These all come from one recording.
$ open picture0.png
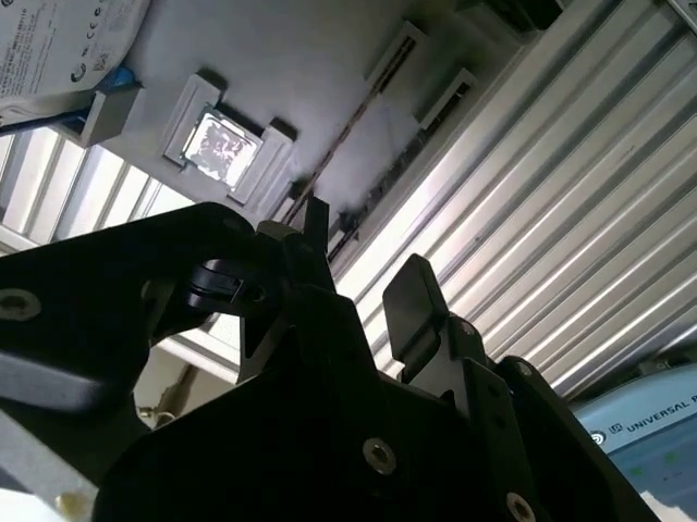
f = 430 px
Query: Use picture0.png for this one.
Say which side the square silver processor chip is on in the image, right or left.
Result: Left
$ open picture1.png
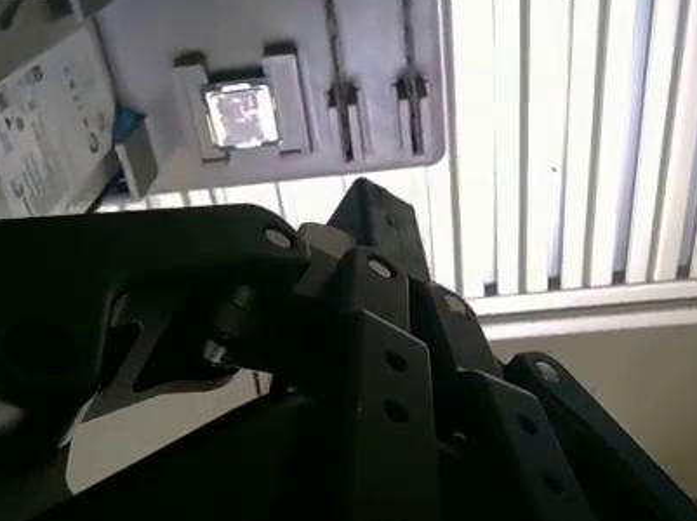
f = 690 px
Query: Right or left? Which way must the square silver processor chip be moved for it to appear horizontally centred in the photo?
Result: Right
